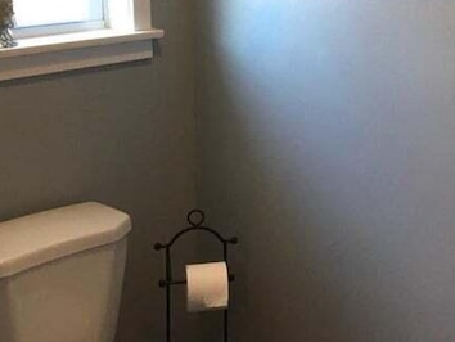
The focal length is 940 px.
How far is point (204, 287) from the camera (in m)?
2.391
